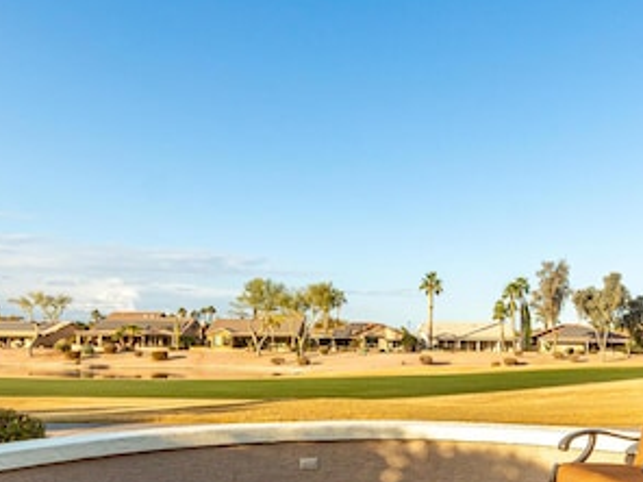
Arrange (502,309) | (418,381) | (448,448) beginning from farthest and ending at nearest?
(502,309) > (418,381) > (448,448)

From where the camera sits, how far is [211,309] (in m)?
77.4

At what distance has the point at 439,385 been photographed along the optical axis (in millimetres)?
26513

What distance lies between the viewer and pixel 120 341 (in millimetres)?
68712

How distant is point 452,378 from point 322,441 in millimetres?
26240

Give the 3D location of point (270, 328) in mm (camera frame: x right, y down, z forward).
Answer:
(-5000, 9613, 62435)

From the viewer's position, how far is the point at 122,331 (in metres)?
70.5

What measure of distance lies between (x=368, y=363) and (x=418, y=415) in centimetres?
3077

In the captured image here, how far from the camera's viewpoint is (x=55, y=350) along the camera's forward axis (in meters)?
57.2

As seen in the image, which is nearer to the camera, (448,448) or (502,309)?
(448,448)

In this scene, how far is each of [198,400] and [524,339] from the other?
137 feet

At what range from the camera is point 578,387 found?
22.9 m

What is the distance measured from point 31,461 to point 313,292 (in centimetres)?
5424

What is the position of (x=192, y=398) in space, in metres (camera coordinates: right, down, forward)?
(-4.51, 5.78, 21.41)

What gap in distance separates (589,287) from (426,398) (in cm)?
4283

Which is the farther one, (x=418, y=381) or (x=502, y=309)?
(x=502, y=309)

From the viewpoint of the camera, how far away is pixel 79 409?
17.7 metres

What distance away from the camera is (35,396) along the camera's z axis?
2249 centimetres

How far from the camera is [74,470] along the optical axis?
4.65 metres

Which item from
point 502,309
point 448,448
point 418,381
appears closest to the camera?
point 448,448

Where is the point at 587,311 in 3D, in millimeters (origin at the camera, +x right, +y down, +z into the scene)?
(26635, 7147, 55368)

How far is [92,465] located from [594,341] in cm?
6464

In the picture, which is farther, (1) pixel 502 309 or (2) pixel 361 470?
(1) pixel 502 309
